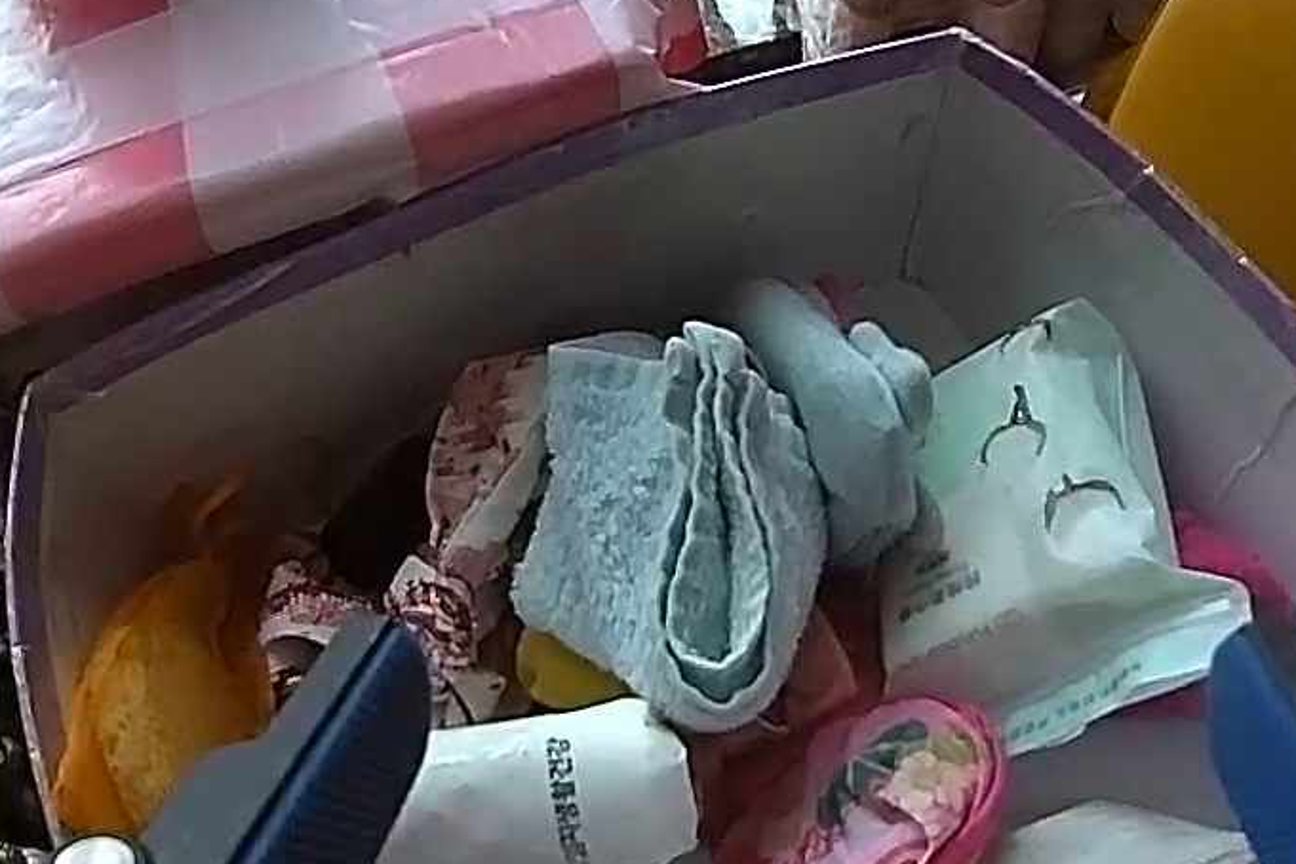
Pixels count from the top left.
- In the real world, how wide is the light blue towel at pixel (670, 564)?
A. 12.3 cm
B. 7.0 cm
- B
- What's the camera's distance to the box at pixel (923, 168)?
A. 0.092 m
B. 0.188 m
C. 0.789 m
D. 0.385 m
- D
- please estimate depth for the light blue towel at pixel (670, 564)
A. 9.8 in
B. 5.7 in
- A
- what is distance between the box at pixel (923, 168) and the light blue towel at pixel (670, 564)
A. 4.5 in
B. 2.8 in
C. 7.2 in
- C
